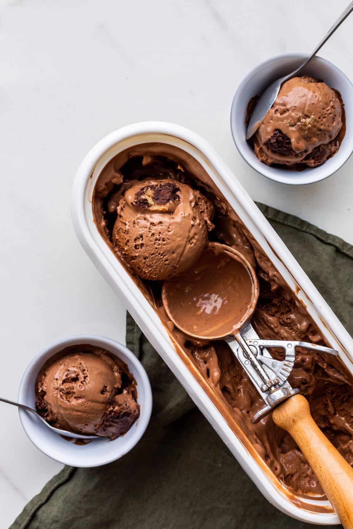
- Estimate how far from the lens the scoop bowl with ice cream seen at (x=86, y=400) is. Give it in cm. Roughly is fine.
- Approx. 51cm.
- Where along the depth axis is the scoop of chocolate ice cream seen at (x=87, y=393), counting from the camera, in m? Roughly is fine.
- Approx. 0.51m.
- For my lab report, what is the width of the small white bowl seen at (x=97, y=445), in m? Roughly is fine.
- Approx. 0.09m.
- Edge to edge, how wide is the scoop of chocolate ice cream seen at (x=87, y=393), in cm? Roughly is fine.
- Approx. 8cm.
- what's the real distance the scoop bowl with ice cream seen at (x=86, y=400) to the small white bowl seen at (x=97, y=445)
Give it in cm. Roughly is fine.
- Approx. 4cm.
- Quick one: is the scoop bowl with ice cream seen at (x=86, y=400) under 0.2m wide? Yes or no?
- Yes.
